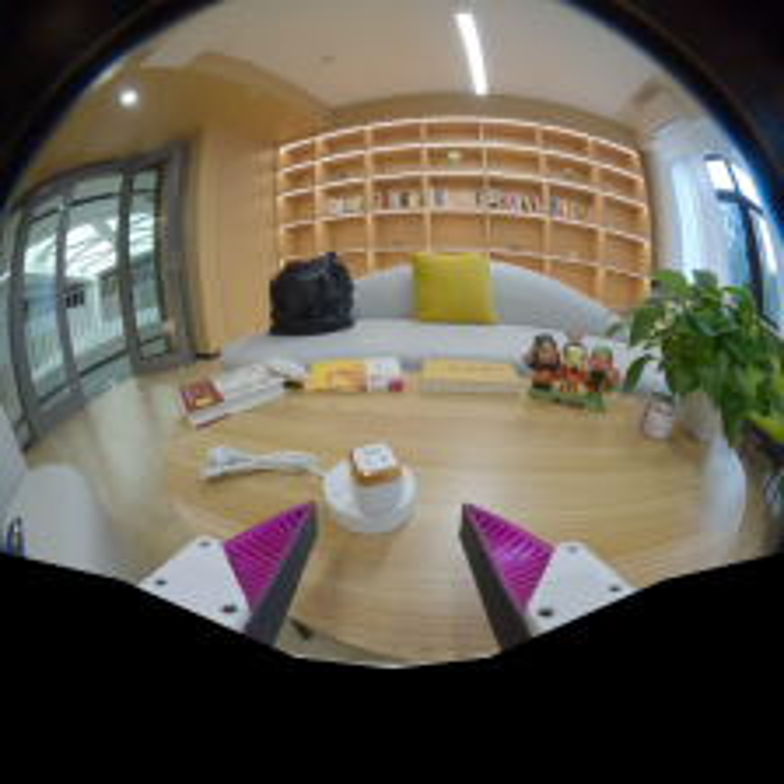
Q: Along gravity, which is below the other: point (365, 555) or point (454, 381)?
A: Point (365, 555)
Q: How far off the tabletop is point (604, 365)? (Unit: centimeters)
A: 8.9 centimeters
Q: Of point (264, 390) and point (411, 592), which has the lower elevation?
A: Point (411, 592)
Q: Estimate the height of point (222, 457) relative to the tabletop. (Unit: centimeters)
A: 3.3 centimeters
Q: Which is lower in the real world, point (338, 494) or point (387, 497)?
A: Point (338, 494)
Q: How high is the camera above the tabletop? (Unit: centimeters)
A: 25.4 centimeters
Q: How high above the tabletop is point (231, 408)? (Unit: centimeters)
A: 1.6 centimeters
